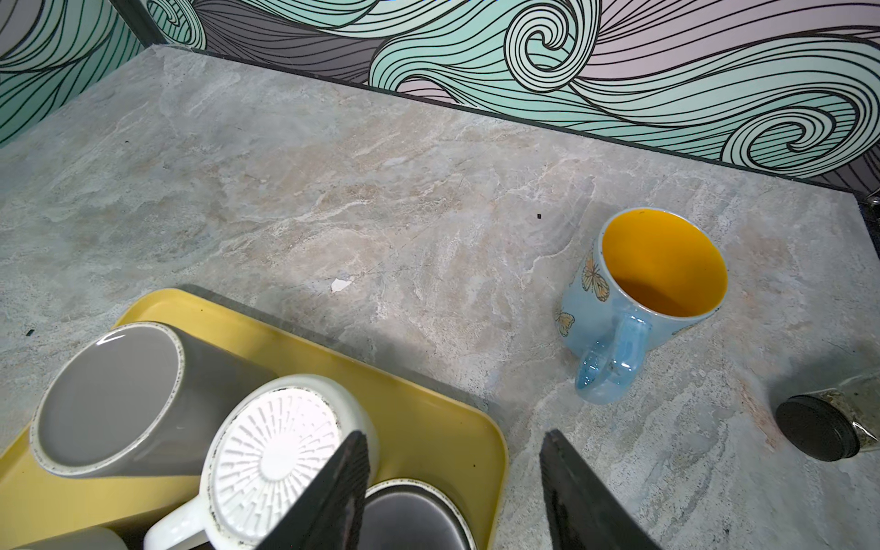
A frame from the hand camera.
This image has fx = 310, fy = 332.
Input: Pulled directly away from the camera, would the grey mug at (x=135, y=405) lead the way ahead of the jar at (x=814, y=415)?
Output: no
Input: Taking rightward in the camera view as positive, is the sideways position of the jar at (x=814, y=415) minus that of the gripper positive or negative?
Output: positive
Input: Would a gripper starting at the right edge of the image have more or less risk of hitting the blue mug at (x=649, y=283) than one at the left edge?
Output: more
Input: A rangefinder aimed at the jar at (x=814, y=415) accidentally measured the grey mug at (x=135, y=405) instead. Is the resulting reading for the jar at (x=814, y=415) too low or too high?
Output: too low
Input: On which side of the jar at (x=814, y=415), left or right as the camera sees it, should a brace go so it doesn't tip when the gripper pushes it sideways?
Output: right
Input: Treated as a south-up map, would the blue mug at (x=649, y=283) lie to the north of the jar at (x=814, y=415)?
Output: no
